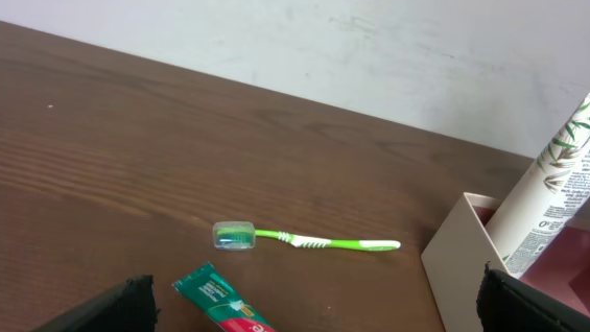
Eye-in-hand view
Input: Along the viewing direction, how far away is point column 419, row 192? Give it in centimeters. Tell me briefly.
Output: Point column 419, row 192 sits 45.8 cm from the camera.
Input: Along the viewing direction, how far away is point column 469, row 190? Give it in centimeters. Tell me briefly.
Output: Point column 469, row 190 sits 49.6 cm from the camera.
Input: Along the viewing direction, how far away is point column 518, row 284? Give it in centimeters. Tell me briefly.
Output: Point column 518, row 284 sits 7.8 cm from the camera.
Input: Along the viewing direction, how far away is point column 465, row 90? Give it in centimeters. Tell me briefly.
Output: Point column 465, row 90 sits 58.9 cm from the camera.
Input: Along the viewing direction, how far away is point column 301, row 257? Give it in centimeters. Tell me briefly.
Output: Point column 301, row 257 sits 31.9 cm from the camera.
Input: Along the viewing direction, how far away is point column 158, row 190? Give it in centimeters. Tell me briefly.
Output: Point column 158, row 190 sits 34.8 cm from the camera.
